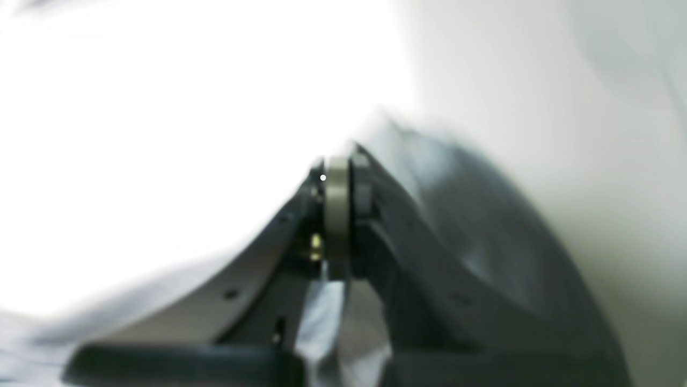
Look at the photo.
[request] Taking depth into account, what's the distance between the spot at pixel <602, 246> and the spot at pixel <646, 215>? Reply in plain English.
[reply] Estimated: 0.032 m.
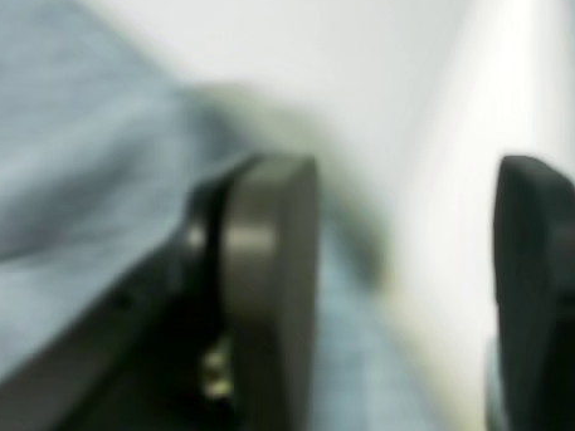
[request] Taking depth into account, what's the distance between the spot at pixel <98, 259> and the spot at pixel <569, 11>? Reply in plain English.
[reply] Estimated: 0.149 m.
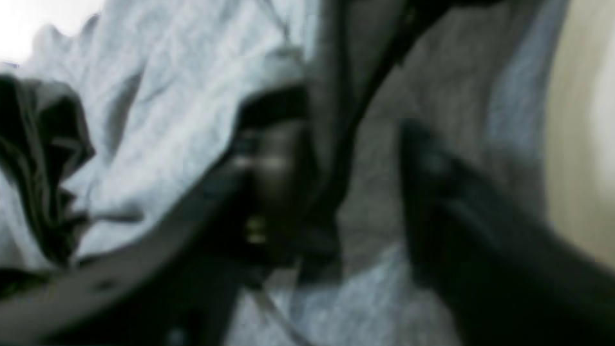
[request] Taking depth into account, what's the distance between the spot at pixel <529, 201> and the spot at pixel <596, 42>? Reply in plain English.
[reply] Estimated: 0.056 m.
